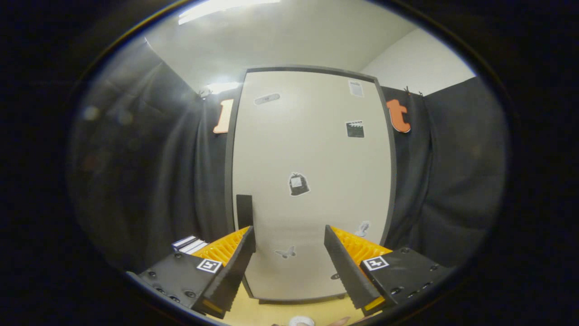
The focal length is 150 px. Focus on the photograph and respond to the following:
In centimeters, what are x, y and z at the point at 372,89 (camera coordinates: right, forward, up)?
(21.7, 30.7, 24.9)

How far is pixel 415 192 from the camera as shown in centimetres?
70.9

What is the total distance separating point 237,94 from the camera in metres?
0.29

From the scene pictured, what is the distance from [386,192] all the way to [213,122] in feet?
3.55

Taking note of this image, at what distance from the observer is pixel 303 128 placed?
11.29 inches

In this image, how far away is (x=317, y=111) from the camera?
0.955ft

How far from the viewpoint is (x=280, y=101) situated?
0.29m

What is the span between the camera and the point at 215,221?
2.570 ft

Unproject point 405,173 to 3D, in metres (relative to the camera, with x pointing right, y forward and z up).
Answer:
(0.728, 0.761, -0.035)

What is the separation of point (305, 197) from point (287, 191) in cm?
3.7

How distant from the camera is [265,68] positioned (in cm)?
30.1

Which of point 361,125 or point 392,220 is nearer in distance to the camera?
point 361,125

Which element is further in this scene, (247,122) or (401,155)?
(401,155)

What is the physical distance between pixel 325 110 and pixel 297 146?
113mm

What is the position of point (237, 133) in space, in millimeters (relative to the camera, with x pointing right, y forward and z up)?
(-116, 282, 84)

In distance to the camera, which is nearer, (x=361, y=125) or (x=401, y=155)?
(x=361, y=125)

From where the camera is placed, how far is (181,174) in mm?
740

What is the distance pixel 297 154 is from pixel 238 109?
0.17 meters

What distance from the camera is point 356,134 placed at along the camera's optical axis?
290 millimetres

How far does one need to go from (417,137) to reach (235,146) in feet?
3.41

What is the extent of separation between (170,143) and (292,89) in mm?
823
